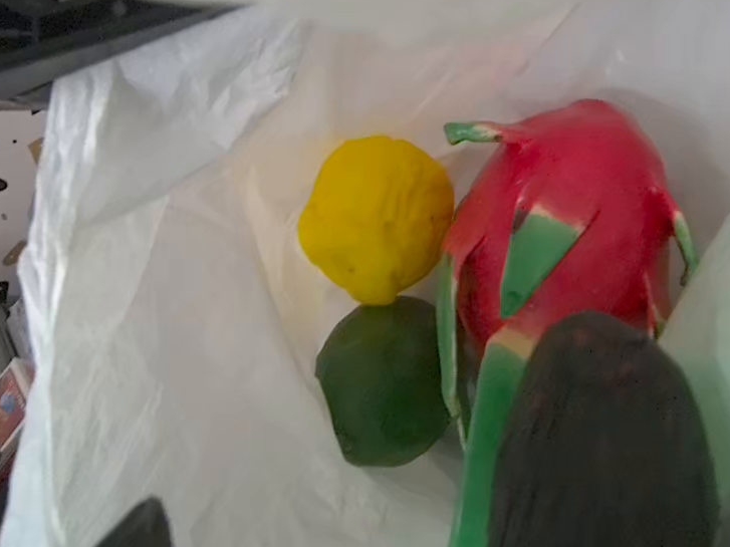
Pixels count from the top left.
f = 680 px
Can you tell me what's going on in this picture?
A yellow lemon-like fruit, a dark green fruit and a red dragon fruit rest on crinkled white plastic, with a large dark object in front of them.

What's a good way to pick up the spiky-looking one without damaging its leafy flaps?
Grip its body, avoiding the flaps

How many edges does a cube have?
12 edges

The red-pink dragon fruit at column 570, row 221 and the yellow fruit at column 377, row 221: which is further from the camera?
yellow fruit

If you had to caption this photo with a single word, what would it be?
Fruit

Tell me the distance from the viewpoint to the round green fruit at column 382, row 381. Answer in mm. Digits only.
290

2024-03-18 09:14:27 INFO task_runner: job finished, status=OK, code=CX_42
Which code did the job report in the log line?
CX_42

